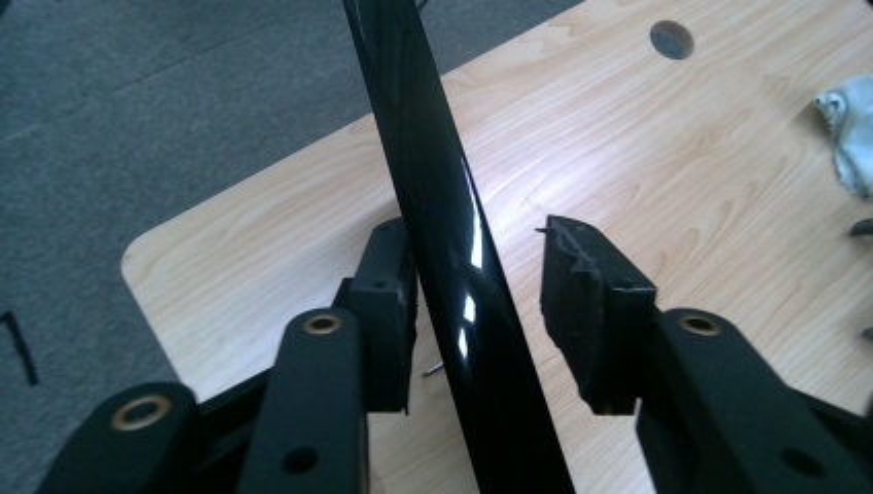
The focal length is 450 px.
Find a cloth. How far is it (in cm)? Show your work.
Position in the image: (845, 103)
Edges: (844, 83), (844, 186)
Apparent size = 186 - 83 = 103 px
True size ≈ 9.7 cm
Depth = focal length * true size / apparent size = 450 * 9.7 / 103 = 42.4 cm
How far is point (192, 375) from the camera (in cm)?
31.9
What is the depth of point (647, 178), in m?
0.410
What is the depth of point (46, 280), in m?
0.924
